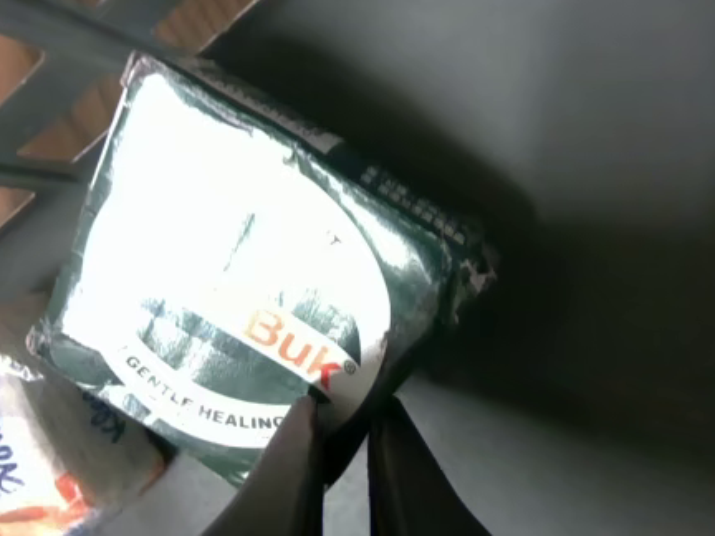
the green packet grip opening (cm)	6.0
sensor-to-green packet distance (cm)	8.5
